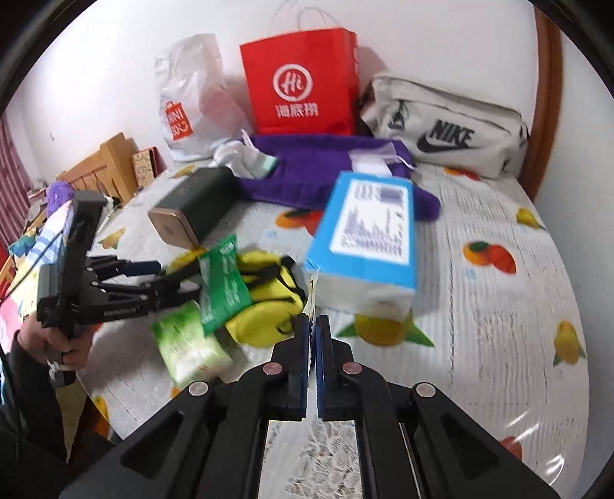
The depth of the green wipes packet at (223, 284) is 21cm.
Out of the point at (276, 446) and the point at (464, 335), closest to the camera is the point at (276, 446).
Along the camera's viewing axis, the blue tissue pack at (365, 238) is 19cm out.
Measured from the camera, the closer of the bench at (499, 307) and the point at (289, 382) is the point at (289, 382).
Checking the point at (431, 303) against the point at (288, 396), the farther from the camera turns out to be the point at (431, 303).
